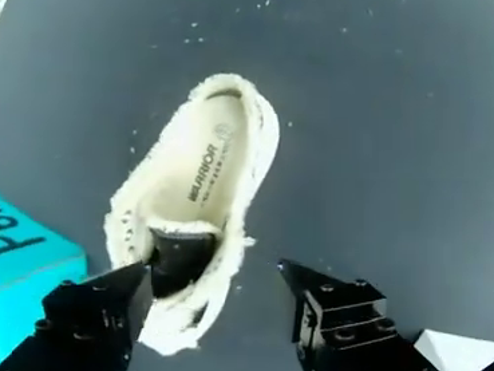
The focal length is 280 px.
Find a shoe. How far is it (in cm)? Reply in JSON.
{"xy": [221, 164], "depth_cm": 22.8}
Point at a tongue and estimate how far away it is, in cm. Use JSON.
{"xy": [185, 247], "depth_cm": 17.8}
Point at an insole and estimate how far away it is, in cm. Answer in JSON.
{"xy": [209, 139], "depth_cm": 22.9}
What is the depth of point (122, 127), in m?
0.289
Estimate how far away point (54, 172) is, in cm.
33.1
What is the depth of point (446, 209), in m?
0.185
